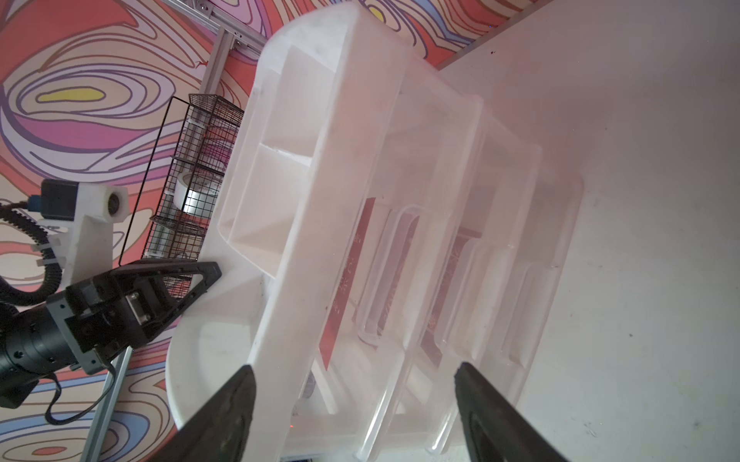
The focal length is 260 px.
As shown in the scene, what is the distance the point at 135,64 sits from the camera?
54.4cm

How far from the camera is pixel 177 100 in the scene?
0.578m

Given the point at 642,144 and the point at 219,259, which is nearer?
the point at 642,144

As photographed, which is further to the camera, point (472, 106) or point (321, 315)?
point (472, 106)

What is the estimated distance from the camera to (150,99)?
1.831 ft

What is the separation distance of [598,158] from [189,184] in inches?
22.35

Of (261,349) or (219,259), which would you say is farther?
(219,259)

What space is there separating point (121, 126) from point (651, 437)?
836mm

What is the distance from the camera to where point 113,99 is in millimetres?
531

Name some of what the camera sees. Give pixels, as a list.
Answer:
- closed translucent drawers [500, 240]
- red postcards [352, 275]

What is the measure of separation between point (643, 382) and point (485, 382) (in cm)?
17.6

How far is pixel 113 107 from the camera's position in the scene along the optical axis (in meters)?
0.532

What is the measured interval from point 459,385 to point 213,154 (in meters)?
0.652

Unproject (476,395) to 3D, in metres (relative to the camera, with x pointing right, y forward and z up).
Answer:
(0.036, 0.078, -0.047)

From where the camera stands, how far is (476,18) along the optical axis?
403mm

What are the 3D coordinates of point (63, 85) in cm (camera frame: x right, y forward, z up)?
(-56.6, 49.9, 26.1)

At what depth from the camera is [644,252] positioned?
0.600 ft

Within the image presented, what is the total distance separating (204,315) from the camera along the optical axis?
272 millimetres
